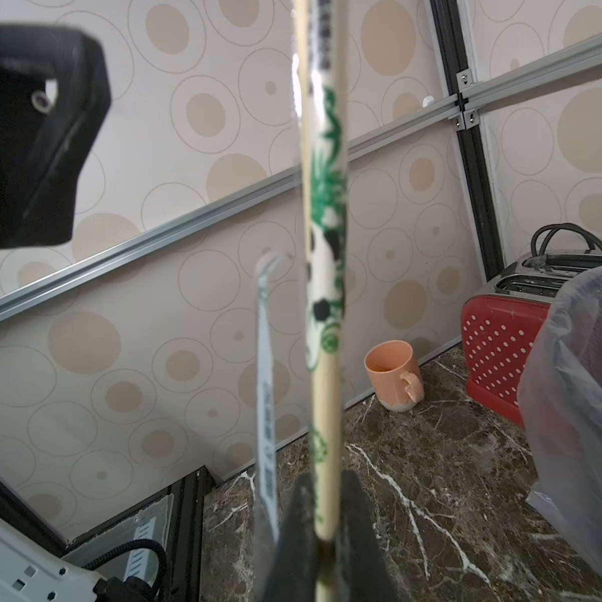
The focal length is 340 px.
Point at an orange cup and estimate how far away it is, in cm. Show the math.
Location: (404, 398)
Edge pixels: (372, 384), (418, 368)
Size in the image = √((418 - 372)² + (384 - 368)²) = 49 px
Actual size ≈ 8.1 cm
Distance from the camera = focal length × actual size / size in the image = 340 × 8.1 / 49 = 56.2 cm
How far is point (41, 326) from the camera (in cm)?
54.1
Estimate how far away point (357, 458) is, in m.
0.56
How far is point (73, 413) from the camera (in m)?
0.59
